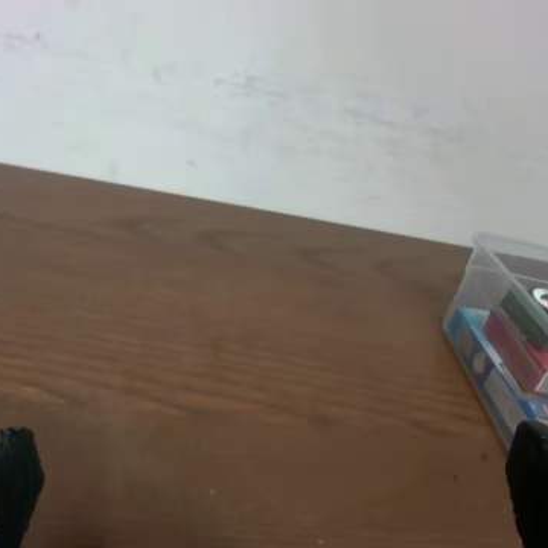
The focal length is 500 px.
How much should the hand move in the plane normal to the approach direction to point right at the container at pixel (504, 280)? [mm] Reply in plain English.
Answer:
It's 198 mm right and 109 mm down in the gripper's frame.
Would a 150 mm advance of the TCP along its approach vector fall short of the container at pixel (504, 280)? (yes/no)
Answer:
yes
